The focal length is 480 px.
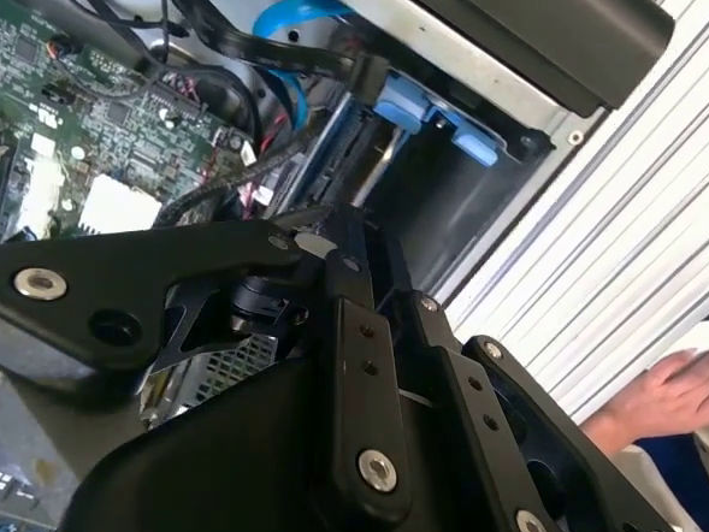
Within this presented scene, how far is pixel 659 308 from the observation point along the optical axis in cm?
39.5

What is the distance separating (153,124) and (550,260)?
0.303 m

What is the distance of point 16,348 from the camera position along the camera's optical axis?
0.205 ft

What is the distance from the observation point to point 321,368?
85 mm

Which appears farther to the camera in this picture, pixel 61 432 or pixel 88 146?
pixel 88 146

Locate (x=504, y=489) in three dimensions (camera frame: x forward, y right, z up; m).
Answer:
(0.072, 0.022, -0.033)

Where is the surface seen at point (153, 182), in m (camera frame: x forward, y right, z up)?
(0.315, -0.135, 0.056)

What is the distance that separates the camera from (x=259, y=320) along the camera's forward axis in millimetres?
109

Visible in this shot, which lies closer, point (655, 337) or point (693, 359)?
point (655, 337)

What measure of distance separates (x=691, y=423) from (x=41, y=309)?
2.368ft

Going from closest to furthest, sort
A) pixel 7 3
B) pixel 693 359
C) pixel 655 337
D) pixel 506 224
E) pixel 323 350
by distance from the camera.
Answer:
pixel 323 350, pixel 506 224, pixel 7 3, pixel 655 337, pixel 693 359

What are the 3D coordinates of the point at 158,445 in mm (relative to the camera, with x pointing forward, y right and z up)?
(62, -26, -24)

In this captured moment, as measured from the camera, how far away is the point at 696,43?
0.963ft

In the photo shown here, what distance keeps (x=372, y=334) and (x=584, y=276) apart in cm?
33.6

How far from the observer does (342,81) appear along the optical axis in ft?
0.460

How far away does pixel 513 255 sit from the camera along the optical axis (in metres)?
0.373

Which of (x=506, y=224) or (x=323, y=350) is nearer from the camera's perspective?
(x=323, y=350)

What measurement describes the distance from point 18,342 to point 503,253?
13.78 inches

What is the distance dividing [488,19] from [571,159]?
54 millimetres

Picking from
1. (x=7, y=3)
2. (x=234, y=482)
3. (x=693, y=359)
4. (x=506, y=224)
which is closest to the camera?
(x=234, y=482)

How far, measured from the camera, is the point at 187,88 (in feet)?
0.927

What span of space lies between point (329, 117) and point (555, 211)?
237 mm

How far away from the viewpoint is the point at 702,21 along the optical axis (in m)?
0.287
